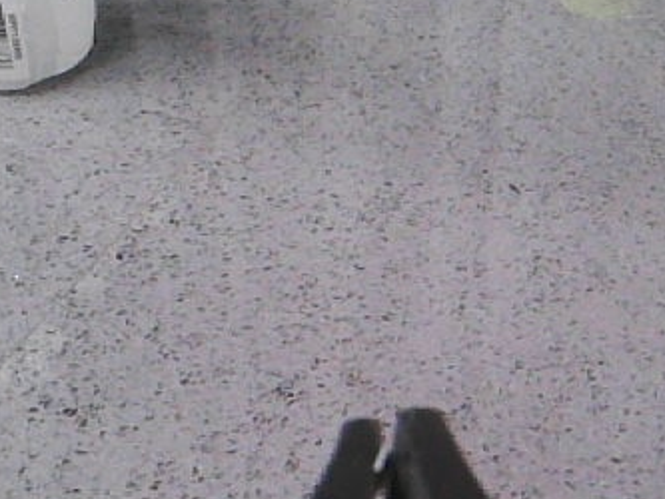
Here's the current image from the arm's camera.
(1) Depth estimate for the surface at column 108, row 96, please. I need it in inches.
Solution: 16.3 in
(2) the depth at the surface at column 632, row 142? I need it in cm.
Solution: 40.9 cm
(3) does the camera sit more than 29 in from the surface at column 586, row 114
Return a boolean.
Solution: False
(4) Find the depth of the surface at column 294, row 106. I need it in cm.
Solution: 41.5 cm
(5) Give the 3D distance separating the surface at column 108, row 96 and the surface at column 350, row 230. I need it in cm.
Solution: 12.5 cm
